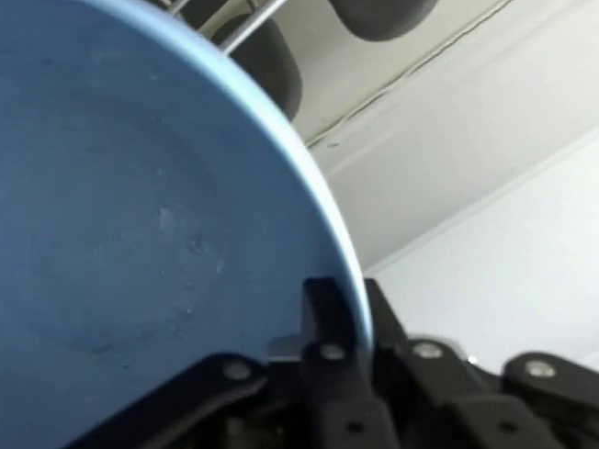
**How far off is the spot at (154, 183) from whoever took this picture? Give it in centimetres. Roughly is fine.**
About 19 centimetres

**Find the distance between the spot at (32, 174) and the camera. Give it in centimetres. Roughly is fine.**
About 19 centimetres

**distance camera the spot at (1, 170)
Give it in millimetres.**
About 189 millimetres

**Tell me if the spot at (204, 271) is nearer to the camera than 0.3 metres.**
Yes

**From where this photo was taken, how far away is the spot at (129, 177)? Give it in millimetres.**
About 191 millimetres

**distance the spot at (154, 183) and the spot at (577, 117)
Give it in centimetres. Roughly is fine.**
About 18 centimetres

